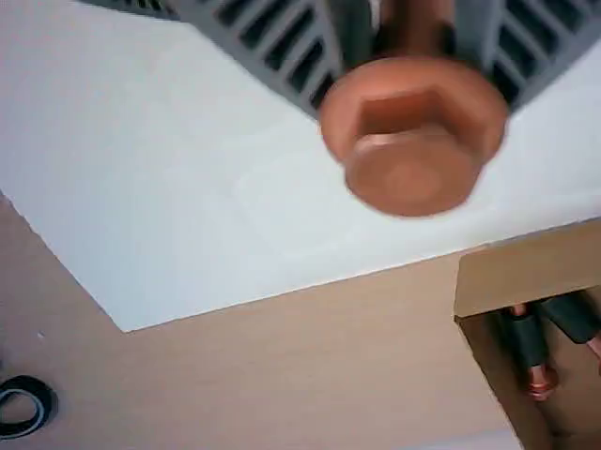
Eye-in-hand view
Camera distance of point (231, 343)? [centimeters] Approximately 26.5 cm.
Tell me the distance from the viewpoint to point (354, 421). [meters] I'd say 0.267 m.
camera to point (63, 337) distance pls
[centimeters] Its depth is about 27.2 cm.
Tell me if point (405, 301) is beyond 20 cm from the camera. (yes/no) Yes
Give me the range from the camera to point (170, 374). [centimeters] 27.3 cm or so.
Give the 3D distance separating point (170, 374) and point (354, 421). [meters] 0.121 m
